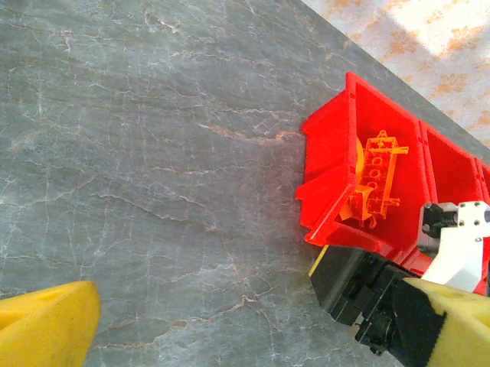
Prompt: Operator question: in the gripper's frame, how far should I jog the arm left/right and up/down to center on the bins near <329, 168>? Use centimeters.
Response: 8.3 centimeters right; 4.3 centimeters down.

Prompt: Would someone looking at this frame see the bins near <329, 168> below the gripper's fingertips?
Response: No.

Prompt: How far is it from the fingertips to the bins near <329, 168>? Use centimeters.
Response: 22.6 centimeters.

